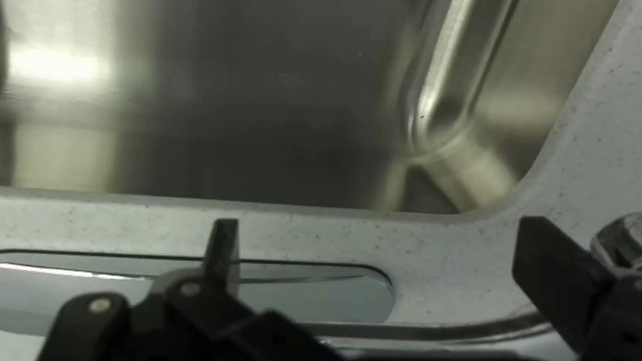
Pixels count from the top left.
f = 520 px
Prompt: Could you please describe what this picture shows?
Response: A close view of a shiny metal basin set in a pale speckled surface, with a glossy rounded plate on that surface and black gripper parts at the bottom edge.

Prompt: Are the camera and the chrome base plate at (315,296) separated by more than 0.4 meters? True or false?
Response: False

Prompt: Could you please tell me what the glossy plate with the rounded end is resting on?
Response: The pale speckled surface

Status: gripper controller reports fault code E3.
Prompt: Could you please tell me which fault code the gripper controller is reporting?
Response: The gripper controller is reporting fault code E3.

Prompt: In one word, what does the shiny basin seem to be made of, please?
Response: Metal

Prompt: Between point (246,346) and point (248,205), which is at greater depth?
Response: Point (248,205)

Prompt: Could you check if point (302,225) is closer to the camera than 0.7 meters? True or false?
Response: True

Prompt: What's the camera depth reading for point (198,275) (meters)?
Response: About 0.119 meters

